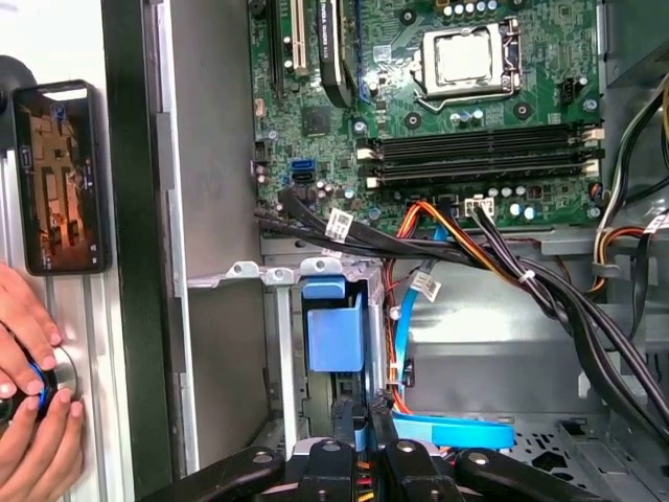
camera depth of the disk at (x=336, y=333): 17 cm.
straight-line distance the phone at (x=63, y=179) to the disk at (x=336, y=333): 32 cm.
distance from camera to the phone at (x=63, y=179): 36 cm.
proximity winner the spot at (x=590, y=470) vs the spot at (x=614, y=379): The spot at (x=614, y=379).
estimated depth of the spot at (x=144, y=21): 16 cm.
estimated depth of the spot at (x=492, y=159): 28 cm.
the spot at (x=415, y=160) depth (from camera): 30 cm.
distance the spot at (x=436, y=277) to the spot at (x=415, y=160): 9 cm.
